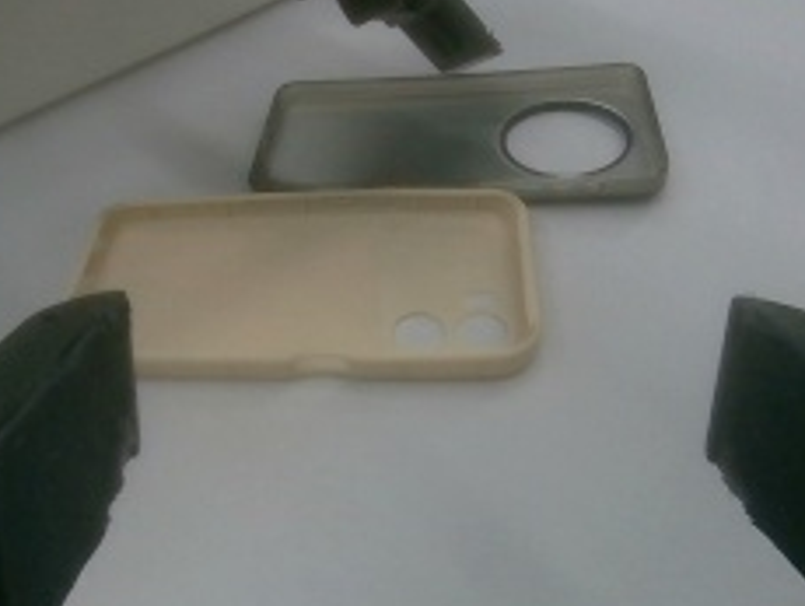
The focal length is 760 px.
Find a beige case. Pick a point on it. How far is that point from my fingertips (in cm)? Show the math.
Where the fingertips would meet: at (412, 324), depth ≈ 11.2 cm
Beige case: at (351, 285), depth ≈ 27.3 cm
Forward = object depth - fingertip depth = 27.3 - 11.2 = 16.1 cm
Right of the fingertips ≈ -0.9 cm
Down from the fingertips ≈ -0.4 cm
Total distance = √(forward² + right² + down²) = √(16.1² + (-0.9)² + (-0.4)²) = 16.1 cm
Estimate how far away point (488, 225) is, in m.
0.287
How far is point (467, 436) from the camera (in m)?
0.228
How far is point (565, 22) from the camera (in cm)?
38.3
